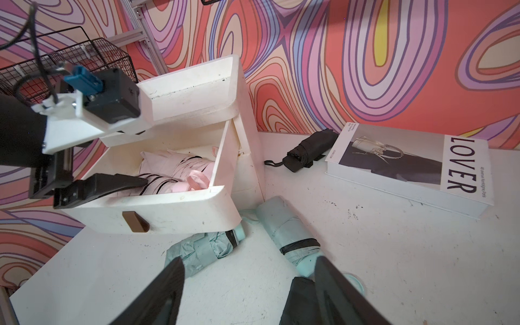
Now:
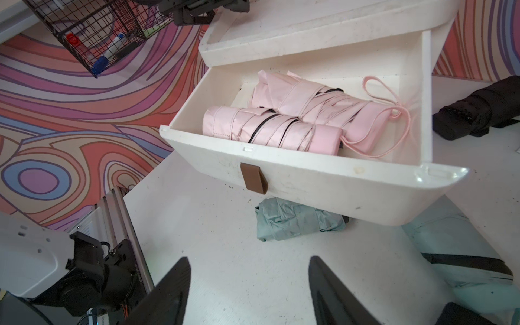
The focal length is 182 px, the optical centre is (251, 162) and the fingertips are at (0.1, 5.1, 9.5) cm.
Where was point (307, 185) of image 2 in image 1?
[167, 215]
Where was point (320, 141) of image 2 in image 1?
[176, 189]
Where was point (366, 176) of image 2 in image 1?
[185, 200]
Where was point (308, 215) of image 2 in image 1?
[205, 247]
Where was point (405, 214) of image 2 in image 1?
[223, 218]
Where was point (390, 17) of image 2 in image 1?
[207, 115]
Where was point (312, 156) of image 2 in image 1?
[160, 196]
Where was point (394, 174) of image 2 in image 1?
[197, 193]
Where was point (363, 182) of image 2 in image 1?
[185, 203]
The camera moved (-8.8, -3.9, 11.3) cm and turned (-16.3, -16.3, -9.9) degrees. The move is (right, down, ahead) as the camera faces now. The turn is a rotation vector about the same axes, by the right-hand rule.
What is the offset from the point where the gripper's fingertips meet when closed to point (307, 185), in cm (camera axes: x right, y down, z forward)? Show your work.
Same point in image 1: (167, 215)
Lens distortion: small
Without the rotation = (167, 215) rotated by (16.3, 16.3, 9.9) degrees = (223, 150)
Disparity in x = 223 - 307 = -84 px
Pixels from centre = 223 - 251 = -28 px
Depth = (focal length × move right - pixels from centre × move ahead) / disparity = (182 × (-8.8) - (-28) × 11.3) / (-84) = (-1601.6 - (-316.4)) / (-84) = -1285.2 / (-84) = 15.3 cm
Right of the camera = (x - centre x) × depth / focal length = (307 - 251) × 15.3 / 182 = 4.7 cm
Down from the camera = (y - centre y) × depth / focal length = (185 - 162) × 15.3 / 182 = 1.9 cm
From the fingertips = (right, down, depth) - fingertips = (4.7, 1.9, 15.3) - (0.1, 5.1, 9.5) = (4.6, -3.2, 5.8) cm
Between the fingers? no
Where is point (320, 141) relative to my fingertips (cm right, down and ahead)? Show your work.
Same point in image 1: (176, 189)
Lens distortion: small
Without the rotation = (176, 189) rotated by (16.3, 16.3, 9.9) degrees = (232, 129)
Disparity in x = 232 - 320 = -88 px
Pixels from centre = 232 - 251 = -19 px
Depth = (focal length × move right - pixels from centre × move ahead) / disparity = (182 × (-8.8) - (-19) × 11.3) / (-88) = (-1601.6 - (-214.7)) / (-88) = -1386.9 / (-88) = 15.8 cm
Right of the camera ≈ 6.0 cm
Down from the camera ≈ -1.6 cm
From the fingertips = (right, down, depth) - fingertips = (6.0, -1.6, 15.8) - (0.1, 5.1, 9.5) = (5.9, -6.7, 6.3) cm
Between the fingers? no
